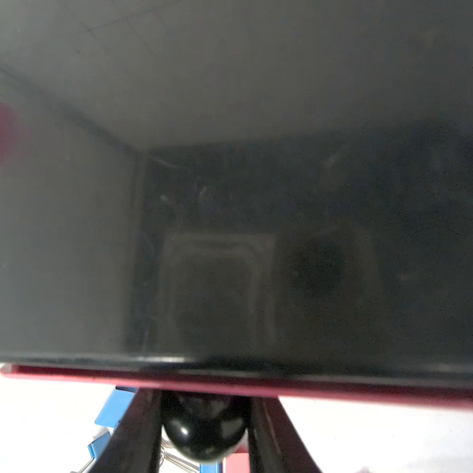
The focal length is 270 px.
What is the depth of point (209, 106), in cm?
6.3
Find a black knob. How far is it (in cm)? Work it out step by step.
Pixel: (203, 419)
Endpoints: (163, 424), (244, 430)
Size in pixels = √((244 − 163)² + (430 − 424)²) = 81 px
Real size ≈ 2.4 cm
Distance from the camera = focal length × real size ÷ size in pixels = 270 × 2.4 ÷ 81 = 8.0 cm
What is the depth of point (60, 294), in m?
0.075
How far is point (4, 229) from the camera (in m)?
0.088
